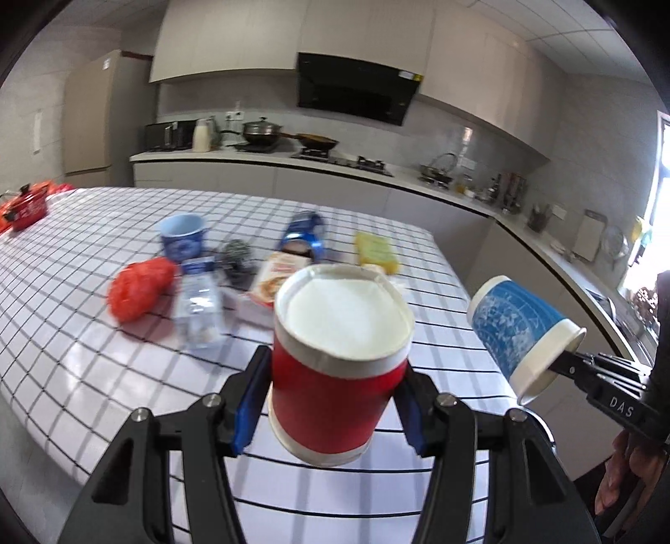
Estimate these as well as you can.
The point at (201,140) appears at a camera distance of 147cm.
In this image, the depth of the point at (372,460) is roughly 16cm.
From the viewpoint of this photo, the point at (328,178) is 156cm away.
The distance between the lens and the point at (413,164) is 194cm.
From the look of it, the point at (478,200) is 183cm from the camera.
From the lens, the point at (219,96) is about 165cm away.
